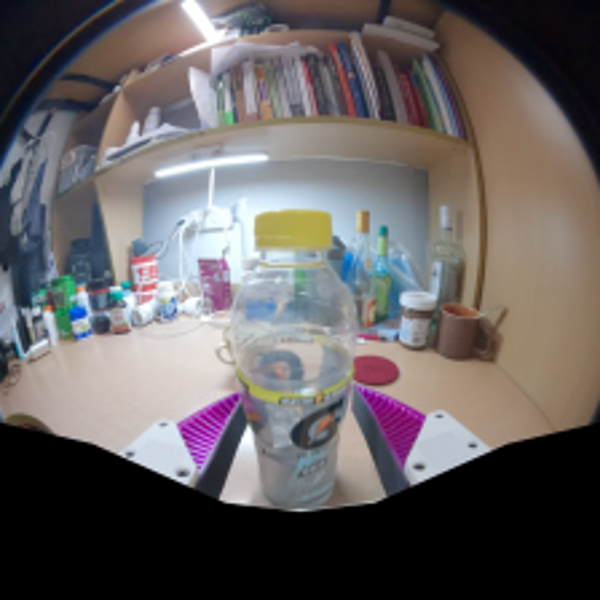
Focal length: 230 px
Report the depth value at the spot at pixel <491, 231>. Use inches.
14.4 inches.

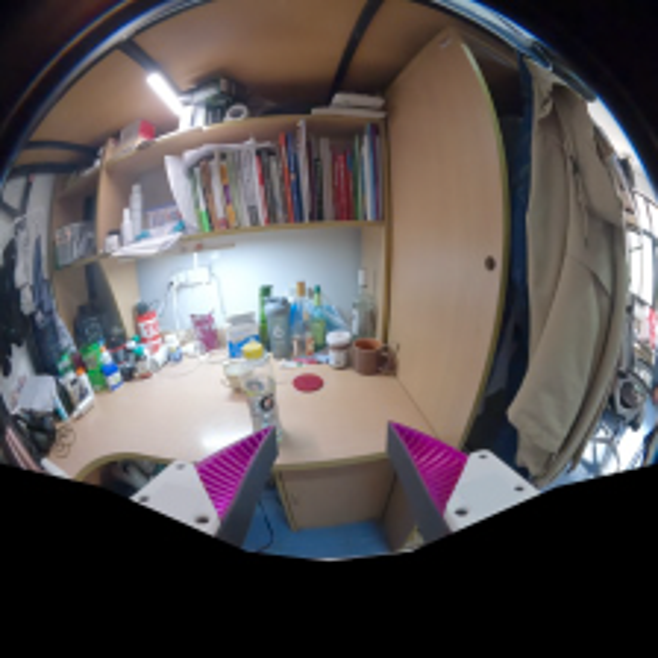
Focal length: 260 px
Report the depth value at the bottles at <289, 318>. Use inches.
36.3 inches.

